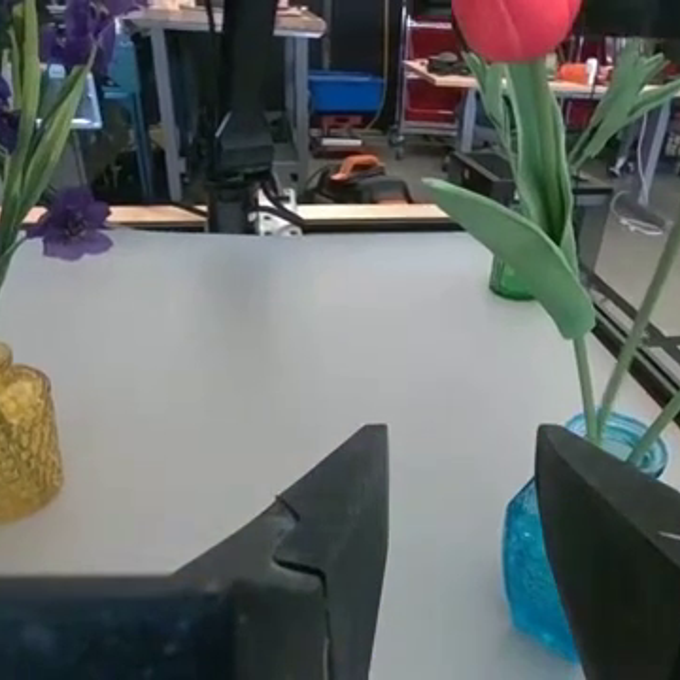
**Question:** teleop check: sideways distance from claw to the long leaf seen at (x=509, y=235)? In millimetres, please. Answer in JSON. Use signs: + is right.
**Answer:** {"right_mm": 19}

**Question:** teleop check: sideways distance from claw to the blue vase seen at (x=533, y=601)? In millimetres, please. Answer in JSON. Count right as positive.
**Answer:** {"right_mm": 51}

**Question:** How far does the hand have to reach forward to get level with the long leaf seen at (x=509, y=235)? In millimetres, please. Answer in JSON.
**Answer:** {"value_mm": 84}

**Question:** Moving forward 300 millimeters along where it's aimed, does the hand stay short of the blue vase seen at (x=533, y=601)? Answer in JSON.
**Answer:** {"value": false}

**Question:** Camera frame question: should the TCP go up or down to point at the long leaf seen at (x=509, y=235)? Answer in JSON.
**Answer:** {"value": "up"}

